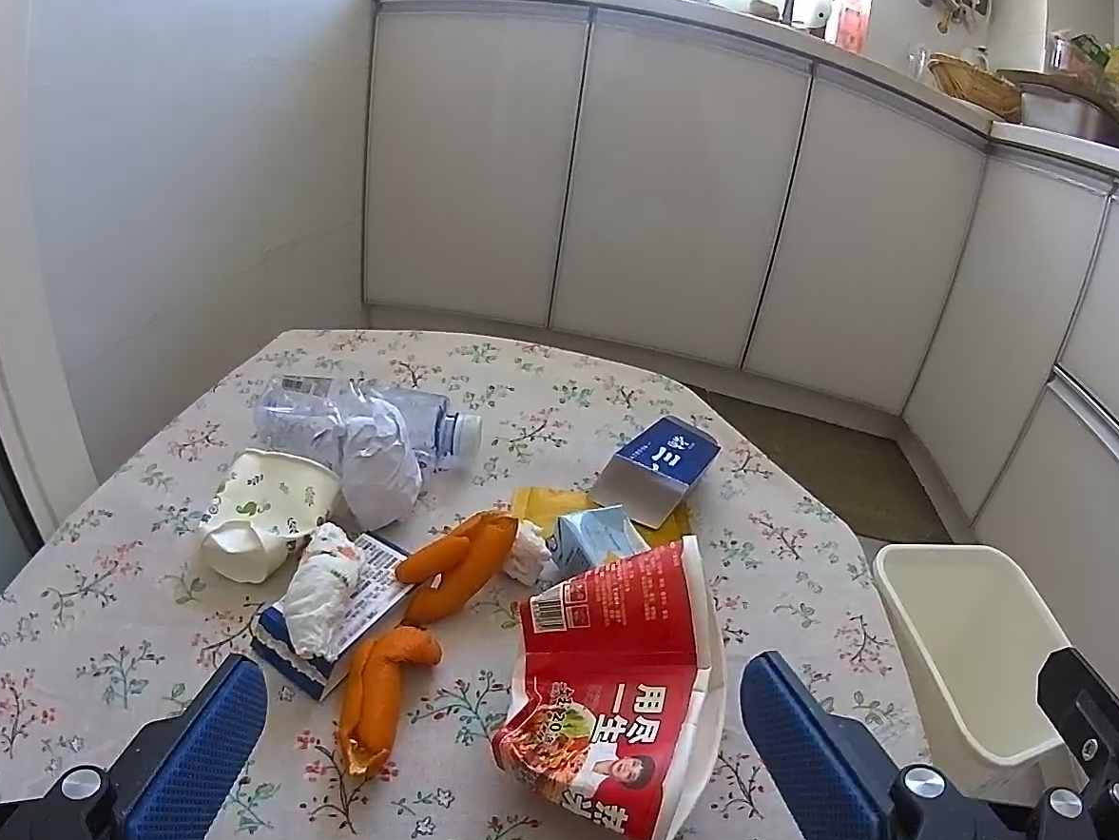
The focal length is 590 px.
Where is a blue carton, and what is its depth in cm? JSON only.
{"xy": [660, 468], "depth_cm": 39.3}
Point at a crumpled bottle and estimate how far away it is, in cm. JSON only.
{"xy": [365, 435], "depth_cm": 36.6}
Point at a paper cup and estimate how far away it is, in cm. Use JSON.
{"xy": [265, 516], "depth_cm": 35.7}
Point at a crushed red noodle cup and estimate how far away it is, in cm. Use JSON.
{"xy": [617, 687], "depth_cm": 26.2}
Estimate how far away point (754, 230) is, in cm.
94.8
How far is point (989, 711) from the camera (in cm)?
42.8
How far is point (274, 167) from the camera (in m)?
0.728
